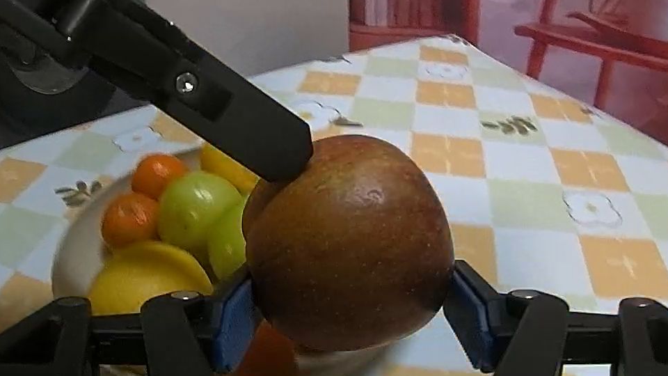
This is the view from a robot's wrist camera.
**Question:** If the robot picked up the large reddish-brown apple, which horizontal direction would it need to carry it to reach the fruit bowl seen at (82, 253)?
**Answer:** left

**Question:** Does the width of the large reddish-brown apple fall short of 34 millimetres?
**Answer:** no

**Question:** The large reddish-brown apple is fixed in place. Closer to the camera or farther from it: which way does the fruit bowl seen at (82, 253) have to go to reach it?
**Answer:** closer

